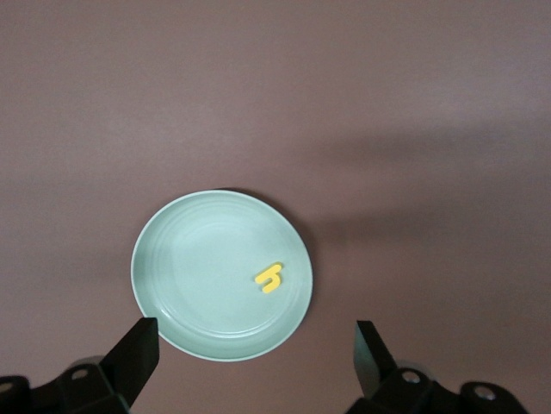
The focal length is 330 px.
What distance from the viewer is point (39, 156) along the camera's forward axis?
0.372 metres

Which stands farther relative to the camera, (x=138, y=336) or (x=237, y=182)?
(x=237, y=182)

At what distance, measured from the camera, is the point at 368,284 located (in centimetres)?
38.4

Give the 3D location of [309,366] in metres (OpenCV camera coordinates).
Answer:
(0.039, 0.193, 0.410)

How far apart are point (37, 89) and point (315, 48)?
300 millimetres

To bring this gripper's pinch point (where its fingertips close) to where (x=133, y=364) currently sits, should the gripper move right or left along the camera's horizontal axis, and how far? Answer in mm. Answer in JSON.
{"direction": "left", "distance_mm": 44}

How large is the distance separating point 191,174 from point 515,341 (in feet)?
1.388

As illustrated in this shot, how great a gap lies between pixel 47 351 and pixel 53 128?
0.282 meters

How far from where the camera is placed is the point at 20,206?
0.385m

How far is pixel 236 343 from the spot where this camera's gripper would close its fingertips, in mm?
249

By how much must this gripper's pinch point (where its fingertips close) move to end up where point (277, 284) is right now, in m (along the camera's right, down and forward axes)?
(0.010, 0.020, 0.212)

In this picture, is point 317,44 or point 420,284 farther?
point 420,284

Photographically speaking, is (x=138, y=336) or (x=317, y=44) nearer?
(x=138, y=336)

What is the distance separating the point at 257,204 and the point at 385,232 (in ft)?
0.476

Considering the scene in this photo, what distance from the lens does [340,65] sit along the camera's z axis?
33.7 cm

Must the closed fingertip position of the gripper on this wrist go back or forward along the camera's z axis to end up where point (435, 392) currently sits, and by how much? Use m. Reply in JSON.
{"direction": "back", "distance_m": 0.063}

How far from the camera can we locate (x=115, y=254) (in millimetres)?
391

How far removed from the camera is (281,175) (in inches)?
14.30

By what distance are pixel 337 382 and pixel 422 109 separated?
335 millimetres

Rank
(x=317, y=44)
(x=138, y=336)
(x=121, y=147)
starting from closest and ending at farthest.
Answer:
1. (x=138, y=336)
2. (x=317, y=44)
3. (x=121, y=147)

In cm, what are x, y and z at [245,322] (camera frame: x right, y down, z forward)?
(-3.8, 13.1, 39.3)

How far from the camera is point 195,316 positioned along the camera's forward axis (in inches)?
15.62

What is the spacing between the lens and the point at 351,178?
1.181 feet

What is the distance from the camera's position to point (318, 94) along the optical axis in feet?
1.129

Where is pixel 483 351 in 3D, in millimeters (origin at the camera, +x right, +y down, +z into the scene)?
(245, 168, 394)

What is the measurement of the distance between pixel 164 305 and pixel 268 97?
262mm

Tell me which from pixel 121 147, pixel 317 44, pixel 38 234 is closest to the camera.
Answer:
pixel 317 44
